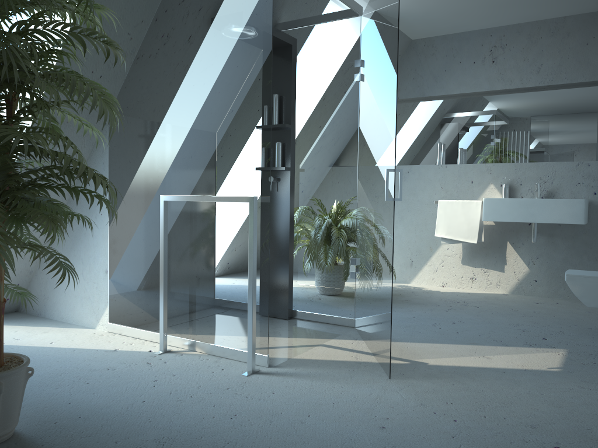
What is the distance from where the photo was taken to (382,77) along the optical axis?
270cm

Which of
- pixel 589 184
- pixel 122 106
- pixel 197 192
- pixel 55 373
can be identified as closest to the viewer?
pixel 55 373

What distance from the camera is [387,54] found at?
2601mm

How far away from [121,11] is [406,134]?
11.1 ft

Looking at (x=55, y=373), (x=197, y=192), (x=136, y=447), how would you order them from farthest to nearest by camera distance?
(x=197, y=192) > (x=55, y=373) > (x=136, y=447)

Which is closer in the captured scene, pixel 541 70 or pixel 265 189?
pixel 265 189

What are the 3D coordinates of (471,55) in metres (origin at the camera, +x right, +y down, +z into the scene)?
(1.66, -1.62, 4.97)

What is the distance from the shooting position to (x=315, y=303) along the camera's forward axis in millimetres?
3624

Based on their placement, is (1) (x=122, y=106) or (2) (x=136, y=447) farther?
(1) (x=122, y=106)

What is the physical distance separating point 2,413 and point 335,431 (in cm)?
115

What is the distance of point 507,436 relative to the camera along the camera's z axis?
188 centimetres

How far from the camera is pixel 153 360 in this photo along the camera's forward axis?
2691 millimetres

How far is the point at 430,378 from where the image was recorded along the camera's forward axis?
8.17ft

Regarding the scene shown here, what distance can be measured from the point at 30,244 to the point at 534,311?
366cm

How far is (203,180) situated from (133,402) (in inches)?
46.7

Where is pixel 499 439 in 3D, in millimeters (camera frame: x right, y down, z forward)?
(719, 773, 1856)

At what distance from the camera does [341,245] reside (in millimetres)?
3501

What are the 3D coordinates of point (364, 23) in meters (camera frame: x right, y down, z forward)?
(0.41, -1.26, 3.25)

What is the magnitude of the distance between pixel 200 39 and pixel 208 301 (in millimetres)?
1416

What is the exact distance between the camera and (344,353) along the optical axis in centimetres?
288

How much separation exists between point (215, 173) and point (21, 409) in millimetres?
1389

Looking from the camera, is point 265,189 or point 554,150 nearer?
point 265,189

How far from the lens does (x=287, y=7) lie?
145 inches
